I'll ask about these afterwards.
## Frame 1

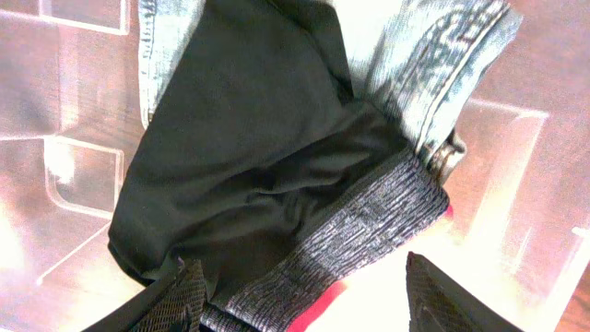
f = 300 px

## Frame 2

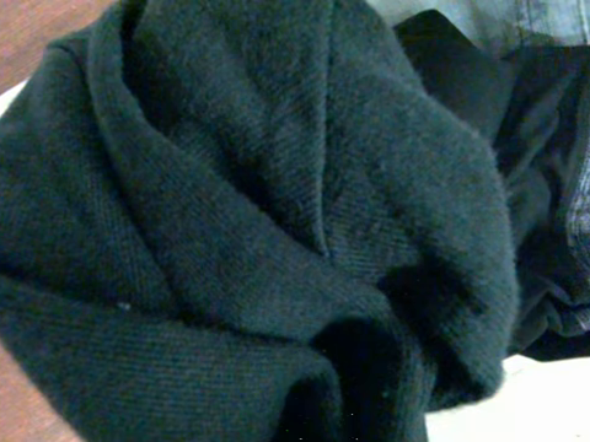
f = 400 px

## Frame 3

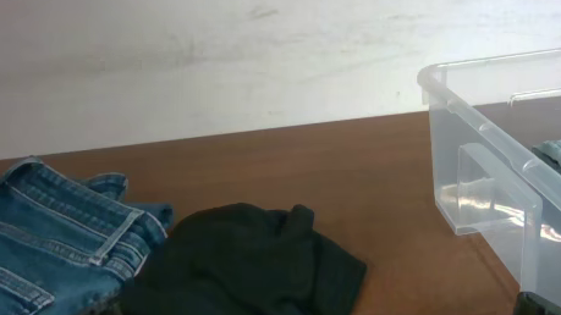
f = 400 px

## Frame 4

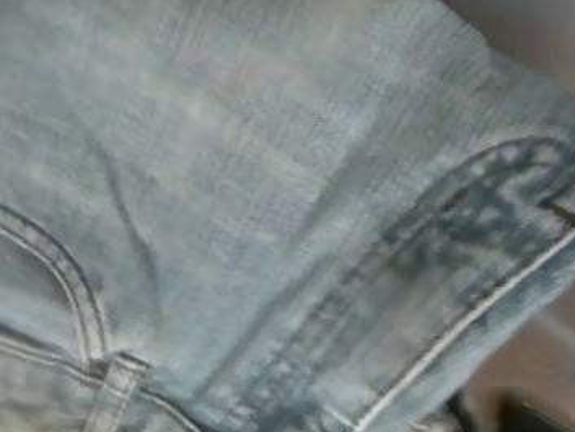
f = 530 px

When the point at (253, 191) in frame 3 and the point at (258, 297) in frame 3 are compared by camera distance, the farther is the point at (253, 191) in frame 3.
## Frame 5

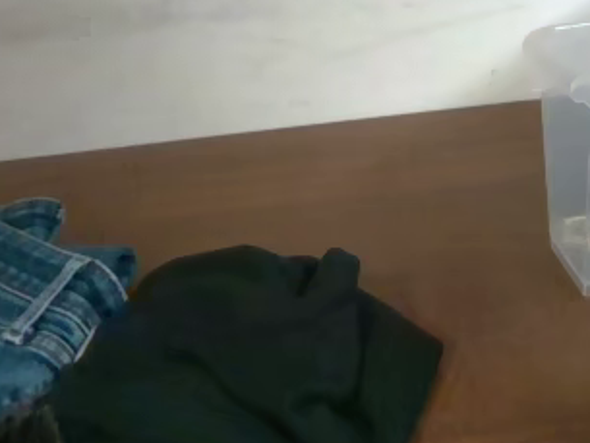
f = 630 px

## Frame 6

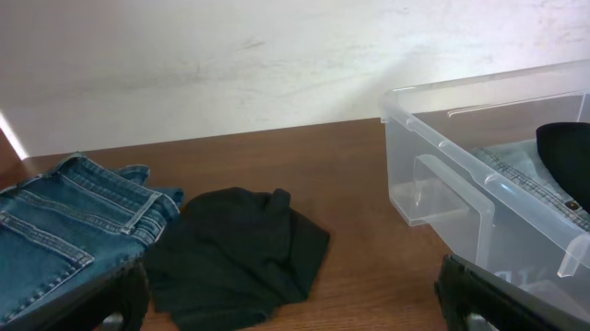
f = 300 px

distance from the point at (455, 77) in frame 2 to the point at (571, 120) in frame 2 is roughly 61 mm
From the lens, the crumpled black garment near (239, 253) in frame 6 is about 295 mm away.
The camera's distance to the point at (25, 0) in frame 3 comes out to 562 mm.
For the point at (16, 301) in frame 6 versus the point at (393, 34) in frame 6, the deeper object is the point at (393, 34) in frame 6.
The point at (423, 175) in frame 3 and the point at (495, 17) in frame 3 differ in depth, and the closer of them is the point at (423, 175) in frame 3.
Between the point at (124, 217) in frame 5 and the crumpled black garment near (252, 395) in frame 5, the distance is 269 mm.
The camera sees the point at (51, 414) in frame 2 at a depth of 331 mm.
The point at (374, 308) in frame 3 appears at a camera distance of 297 mm.
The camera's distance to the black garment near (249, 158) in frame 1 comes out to 211 mm.
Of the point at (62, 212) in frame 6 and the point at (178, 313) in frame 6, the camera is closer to the point at (178, 313) in frame 6.
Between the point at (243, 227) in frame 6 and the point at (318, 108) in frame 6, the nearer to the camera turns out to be the point at (243, 227) in frame 6.
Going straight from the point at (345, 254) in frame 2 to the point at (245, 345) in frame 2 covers 24 mm.
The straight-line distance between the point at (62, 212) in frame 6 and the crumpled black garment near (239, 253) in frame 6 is 235 mm.
